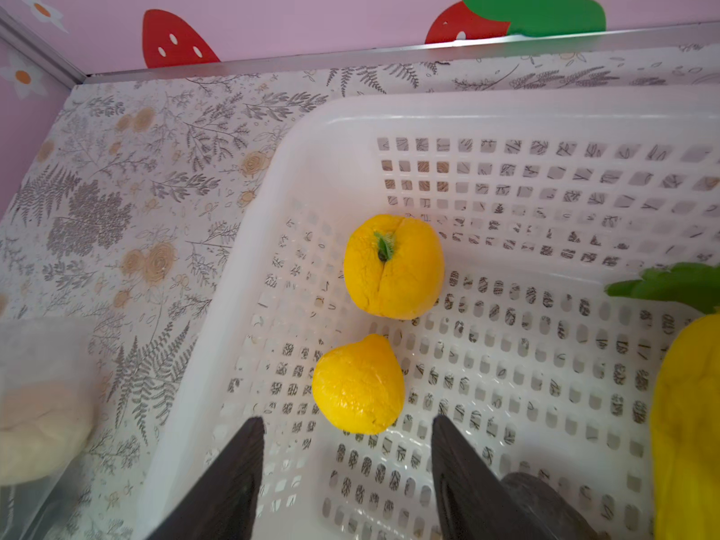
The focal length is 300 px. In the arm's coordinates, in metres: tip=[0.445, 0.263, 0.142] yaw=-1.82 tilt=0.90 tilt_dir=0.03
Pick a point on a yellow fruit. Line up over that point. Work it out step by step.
Yellow fruit: at (357, 383)
Going straight down, the gripper lands at: (396, 417)
Offset right in the picture ≈ -0.017 m
Offset up in the picture ≈ 0.017 m
Picture right, in the arm's axes = (cos(yaw), sin(yaw)) = (cos(-1.82), sin(-1.82)) = (-0.247, -0.969)
Picture up, in the arm's axes = (-sin(yaw), cos(yaw)) = (0.969, -0.247)
Move = offset right × picture right + offset up × picture up = -0.017 × (-0.247, -0.969) + 0.017 × (0.969, -0.247) = (0.021, 0.012) m
Goal = tip + move = (0.445, 0.263) + (0.021, 0.012) = (0.466, 0.275) m
Length of the move = √(0.021² + 0.012²) = 0.024 m
Lined up before the move (within 0.02 m)? 0.024 ≥ 0.02, so no
